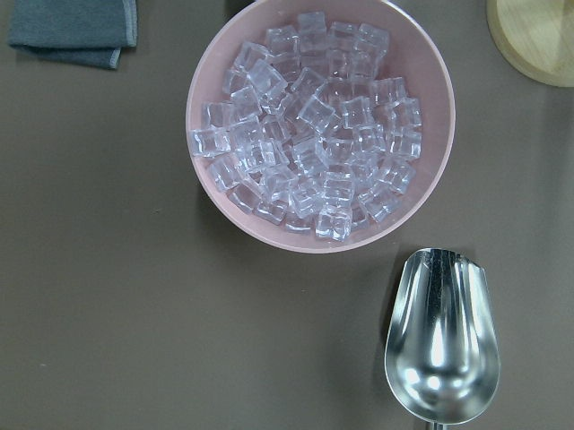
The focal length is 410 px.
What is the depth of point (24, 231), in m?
0.43
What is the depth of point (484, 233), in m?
0.39
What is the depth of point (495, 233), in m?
0.39
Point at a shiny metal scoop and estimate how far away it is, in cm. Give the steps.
Position in the image: (441, 351)
Edges: (385, 346), (493, 328)
Apparent size = √((493 - 385)² + (346 - 328)²) = 109 px
Actual size ≈ 9.6 cm
Depth = focal length · actual size / apparent size = 410 · 9.6 / 109 = 36.1 cm
